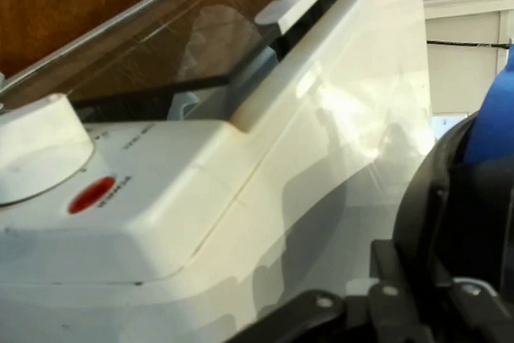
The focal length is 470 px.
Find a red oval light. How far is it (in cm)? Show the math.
Location: (91, 195)
Endpoints: (69, 213), (112, 177)
Span in the image = √((112 - 69)² + (213 - 177)²) = 56 px
Real span ≈ 1.6 cm
Depth = focal length · real span / span in the image = 470 · 1.6 / 56 = 13.4 cm
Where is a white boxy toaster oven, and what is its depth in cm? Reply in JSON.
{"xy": [171, 244], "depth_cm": 12.5}
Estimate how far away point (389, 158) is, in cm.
30.2
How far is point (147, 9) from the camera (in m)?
0.321
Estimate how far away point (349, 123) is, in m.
0.237
